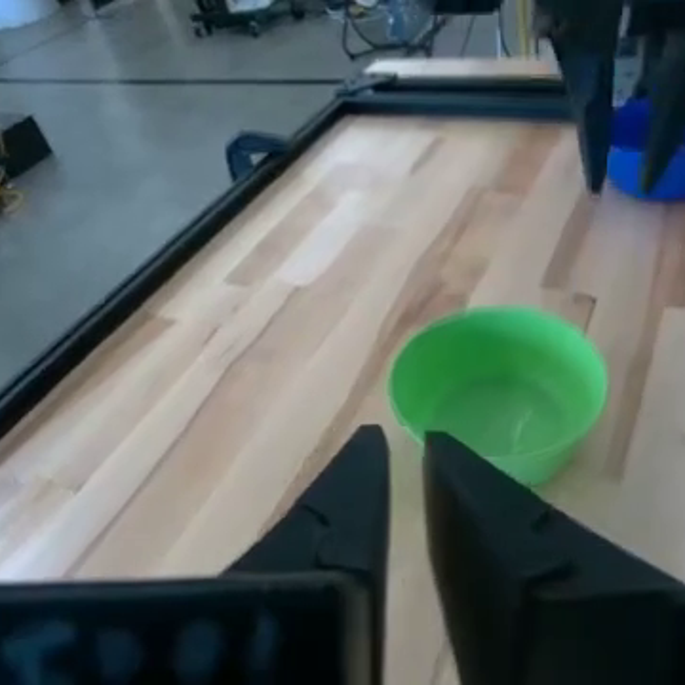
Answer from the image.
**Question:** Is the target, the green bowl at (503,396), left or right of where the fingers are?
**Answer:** Right

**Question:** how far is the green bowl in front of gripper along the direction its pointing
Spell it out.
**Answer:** Twenty-six centimetres

